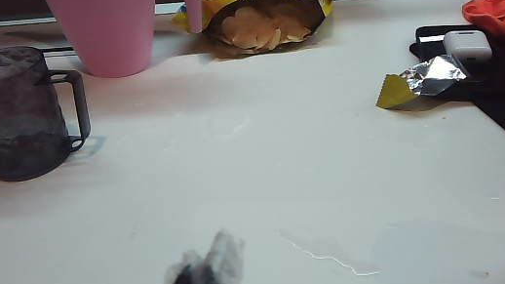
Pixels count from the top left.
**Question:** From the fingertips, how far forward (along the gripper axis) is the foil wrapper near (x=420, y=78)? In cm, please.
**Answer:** The foil wrapper near (x=420, y=78): 32.6 centimeters.

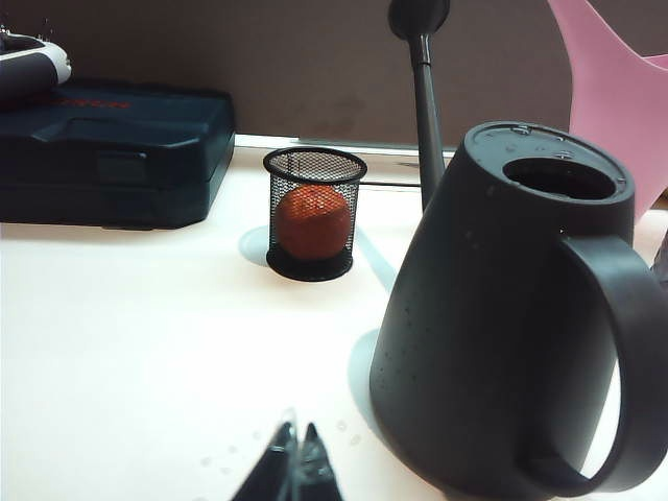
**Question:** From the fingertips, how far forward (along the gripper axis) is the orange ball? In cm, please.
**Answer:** The orange ball: 30.1 centimeters.

